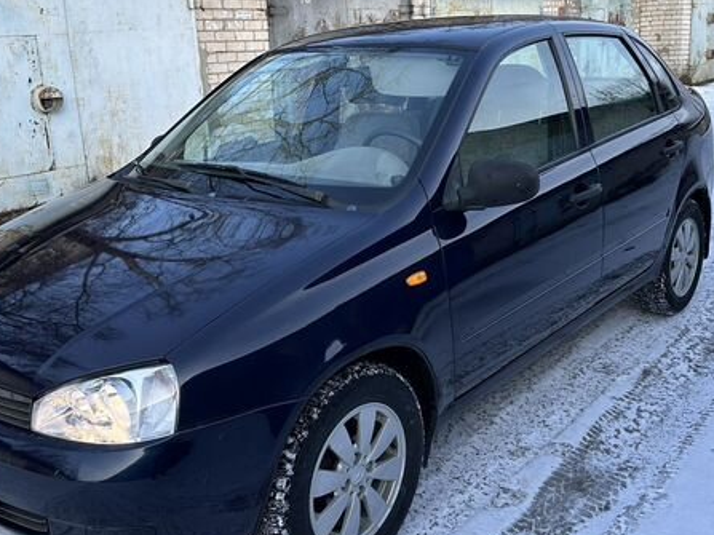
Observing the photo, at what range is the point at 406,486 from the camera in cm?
260

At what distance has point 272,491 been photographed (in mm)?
2168

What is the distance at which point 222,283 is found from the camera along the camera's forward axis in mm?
2206

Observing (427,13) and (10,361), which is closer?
(10,361)

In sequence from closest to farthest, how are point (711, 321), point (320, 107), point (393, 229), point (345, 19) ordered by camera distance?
point (393, 229) → point (320, 107) → point (711, 321) → point (345, 19)

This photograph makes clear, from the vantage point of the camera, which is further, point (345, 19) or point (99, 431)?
point (345, 19)

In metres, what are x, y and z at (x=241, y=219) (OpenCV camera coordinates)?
(-0.39, -0.16, 2.57)

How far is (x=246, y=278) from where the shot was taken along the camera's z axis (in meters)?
2.21

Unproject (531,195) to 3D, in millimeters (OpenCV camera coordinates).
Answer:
(614, -254, 2661)

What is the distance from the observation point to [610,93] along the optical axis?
12.4ft

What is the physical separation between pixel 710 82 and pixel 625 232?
1668 centimetres

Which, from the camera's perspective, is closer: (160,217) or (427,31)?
(160,217)

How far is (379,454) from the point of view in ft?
8.10

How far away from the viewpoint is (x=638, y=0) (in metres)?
17.3

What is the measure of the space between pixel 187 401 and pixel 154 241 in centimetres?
73

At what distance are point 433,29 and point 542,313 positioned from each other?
4.40ft

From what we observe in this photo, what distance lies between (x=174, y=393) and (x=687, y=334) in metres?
3.19

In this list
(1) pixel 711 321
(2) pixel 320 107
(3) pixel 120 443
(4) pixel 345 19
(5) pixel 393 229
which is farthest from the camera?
(4) pixel 345 19

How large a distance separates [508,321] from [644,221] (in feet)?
4.30

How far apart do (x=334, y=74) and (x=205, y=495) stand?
1.87 meters

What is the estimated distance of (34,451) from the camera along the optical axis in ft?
6.64

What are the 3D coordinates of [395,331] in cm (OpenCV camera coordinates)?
(12, 20, 241)

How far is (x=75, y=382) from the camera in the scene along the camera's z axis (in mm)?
1991
